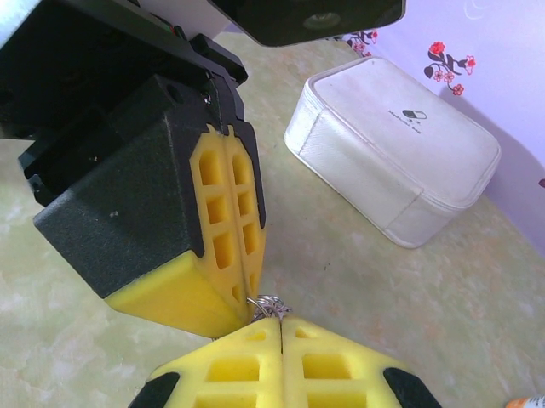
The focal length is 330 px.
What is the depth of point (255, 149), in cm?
13.1
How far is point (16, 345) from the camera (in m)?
0.248
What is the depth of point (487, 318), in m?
0.403
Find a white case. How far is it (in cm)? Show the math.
Location: (411, 161)
Opposite edges: (305, 83), (467, 207)
Size in pixels = √((467 − 305)² + (207 − 83)²) = 204 px
Real size ≈ 24.6 cm
Depth = focal length × real size / size in pixels = 330 × 24.6 / 204 = 39.8 cm
